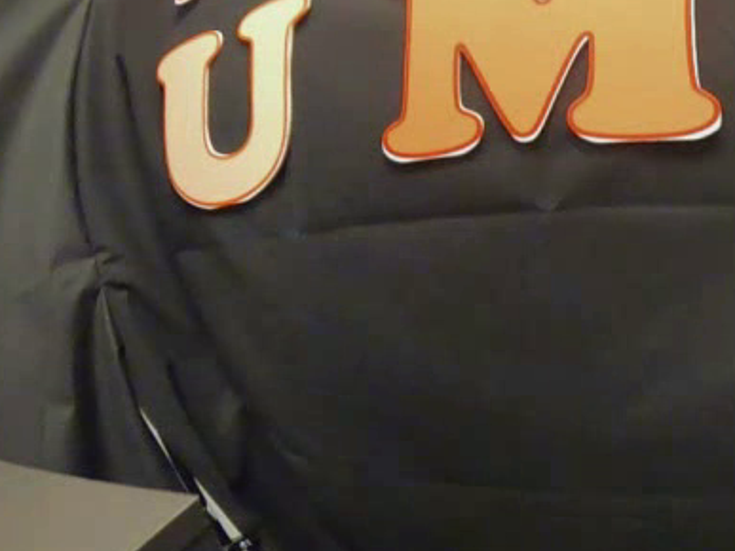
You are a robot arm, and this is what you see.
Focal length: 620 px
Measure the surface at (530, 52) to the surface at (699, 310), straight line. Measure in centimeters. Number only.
38.5
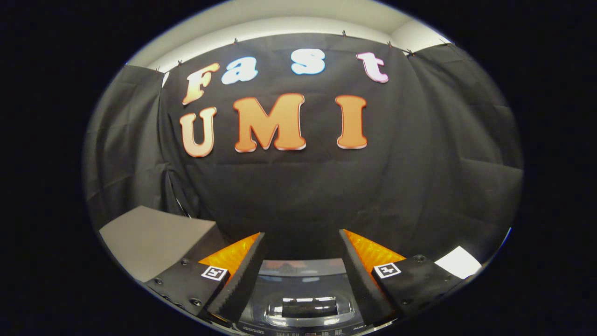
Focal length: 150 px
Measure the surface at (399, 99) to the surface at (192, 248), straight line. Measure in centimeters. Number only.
114.8
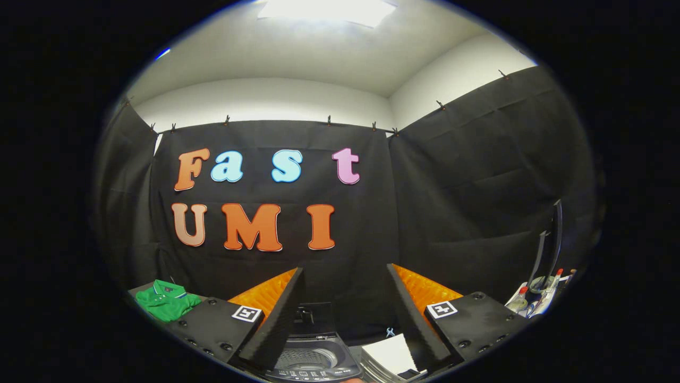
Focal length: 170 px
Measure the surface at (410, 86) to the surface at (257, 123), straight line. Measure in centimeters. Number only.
220.9
